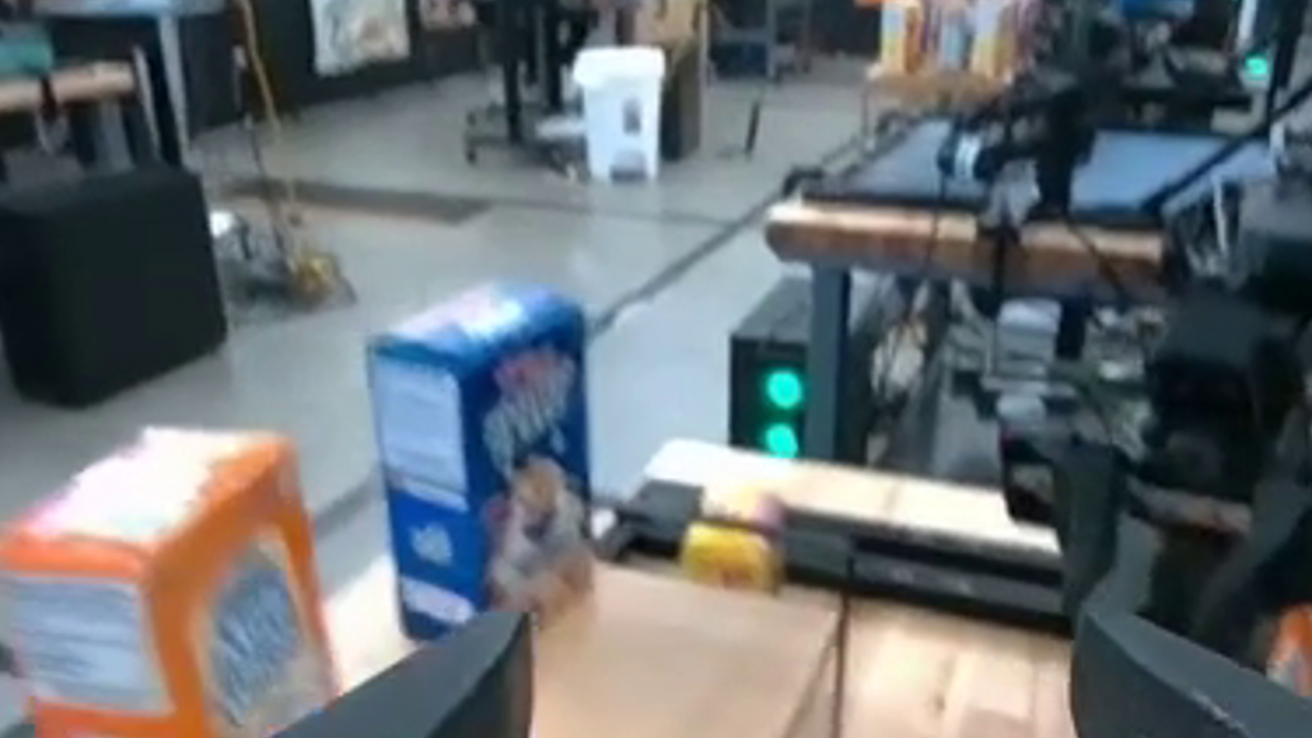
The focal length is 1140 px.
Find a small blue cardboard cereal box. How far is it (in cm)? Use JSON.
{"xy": [477, 369], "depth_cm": 37.4}
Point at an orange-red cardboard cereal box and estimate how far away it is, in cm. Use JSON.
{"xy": [159, 564], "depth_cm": 25.8}
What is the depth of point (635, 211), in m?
5.156
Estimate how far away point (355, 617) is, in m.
0.444
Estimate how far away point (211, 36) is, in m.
4.624
